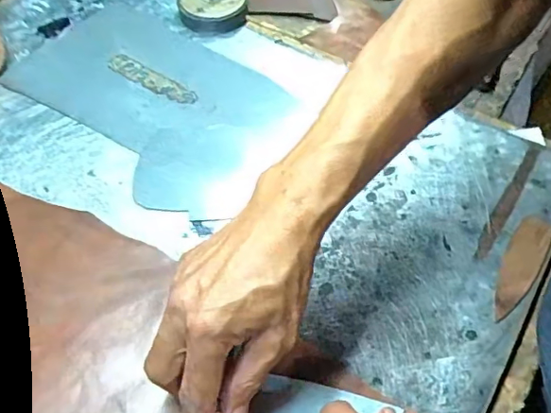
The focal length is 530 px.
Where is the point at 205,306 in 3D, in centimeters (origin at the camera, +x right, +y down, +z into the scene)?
(-3.8, 5.5, 29.3)

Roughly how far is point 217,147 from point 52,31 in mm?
253

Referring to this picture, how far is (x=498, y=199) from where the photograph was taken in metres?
0.445

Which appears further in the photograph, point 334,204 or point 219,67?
point 219,67

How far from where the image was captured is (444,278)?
40.6cm

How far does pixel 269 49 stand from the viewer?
0.572m

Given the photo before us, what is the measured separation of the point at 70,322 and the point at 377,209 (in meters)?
0.253

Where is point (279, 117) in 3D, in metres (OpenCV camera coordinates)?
(0.004, -0.087, 0.515)

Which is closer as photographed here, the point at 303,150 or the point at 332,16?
the point at 303,150

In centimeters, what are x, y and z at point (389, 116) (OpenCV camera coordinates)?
(6.9, -5.4, 31.6)

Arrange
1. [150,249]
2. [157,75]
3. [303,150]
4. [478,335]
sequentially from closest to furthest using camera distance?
[303,150]
[478,335]
[150,249]
[157,75]

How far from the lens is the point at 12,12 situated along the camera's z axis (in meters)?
0.601

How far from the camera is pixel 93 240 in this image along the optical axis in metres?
0.425

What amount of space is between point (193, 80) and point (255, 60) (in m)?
0.075

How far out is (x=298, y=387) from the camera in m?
0.359

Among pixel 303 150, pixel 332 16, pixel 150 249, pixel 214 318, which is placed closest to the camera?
pixel 214 318

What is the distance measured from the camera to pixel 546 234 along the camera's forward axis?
0.418 metres

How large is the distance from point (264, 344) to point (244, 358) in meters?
0.016

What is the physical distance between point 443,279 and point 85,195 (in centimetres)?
30.0

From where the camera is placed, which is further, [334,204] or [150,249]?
[150,249]

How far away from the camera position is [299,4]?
0.653 metres

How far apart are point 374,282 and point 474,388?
10.0 cm

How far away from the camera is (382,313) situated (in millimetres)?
392
